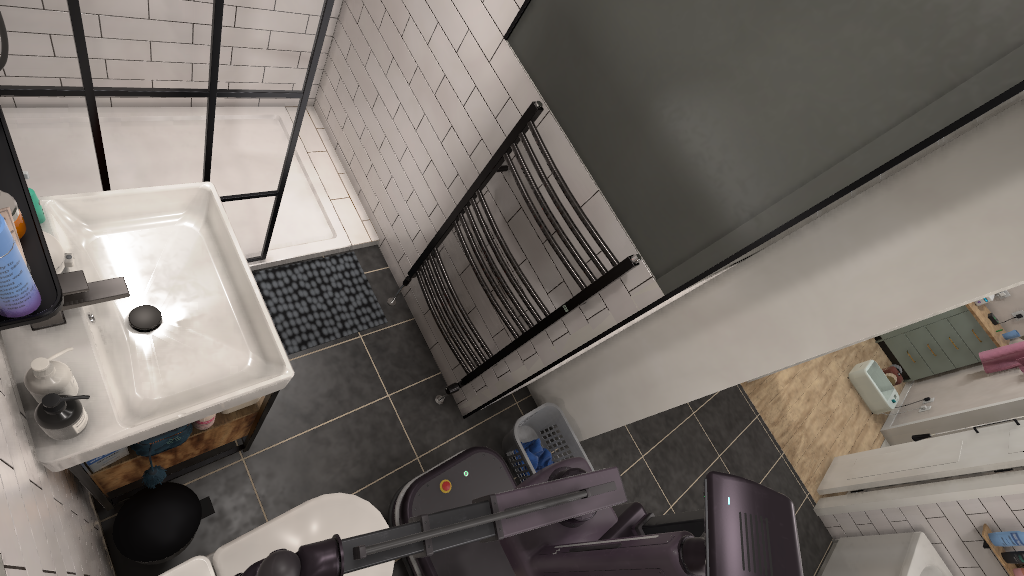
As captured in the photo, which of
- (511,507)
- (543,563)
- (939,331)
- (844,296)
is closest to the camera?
(511,507)

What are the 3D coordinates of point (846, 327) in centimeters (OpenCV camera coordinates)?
(97.5, 11.5, 141.8)

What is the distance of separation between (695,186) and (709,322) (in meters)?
0.680

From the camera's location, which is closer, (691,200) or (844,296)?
(691,200)

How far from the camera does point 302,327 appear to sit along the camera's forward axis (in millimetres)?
2103

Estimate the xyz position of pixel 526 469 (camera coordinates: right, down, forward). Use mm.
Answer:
(68, 854, 2289)

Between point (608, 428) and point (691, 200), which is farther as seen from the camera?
point (608, 428)

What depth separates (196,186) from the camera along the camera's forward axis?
1.260 meters

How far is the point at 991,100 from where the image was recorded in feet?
2.643

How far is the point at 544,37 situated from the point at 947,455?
3.463m

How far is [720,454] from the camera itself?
3099 mm

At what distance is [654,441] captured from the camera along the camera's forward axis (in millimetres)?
2859

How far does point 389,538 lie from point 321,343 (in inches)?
51.16

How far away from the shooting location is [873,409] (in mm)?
4325

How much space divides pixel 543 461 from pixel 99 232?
75.79 inches

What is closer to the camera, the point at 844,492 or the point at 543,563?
the point at 543,563

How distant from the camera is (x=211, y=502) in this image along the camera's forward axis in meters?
1.647

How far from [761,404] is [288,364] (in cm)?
343.6

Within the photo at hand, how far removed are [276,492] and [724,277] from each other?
5.815ft

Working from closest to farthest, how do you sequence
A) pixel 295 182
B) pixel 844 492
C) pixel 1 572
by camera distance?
pixel 1 572, pixel 295 182, pixel 844 492

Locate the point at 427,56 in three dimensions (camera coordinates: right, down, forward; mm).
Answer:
(-319, -875, 1839)

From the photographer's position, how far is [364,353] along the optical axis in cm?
219.9

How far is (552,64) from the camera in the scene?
1438 millimetres
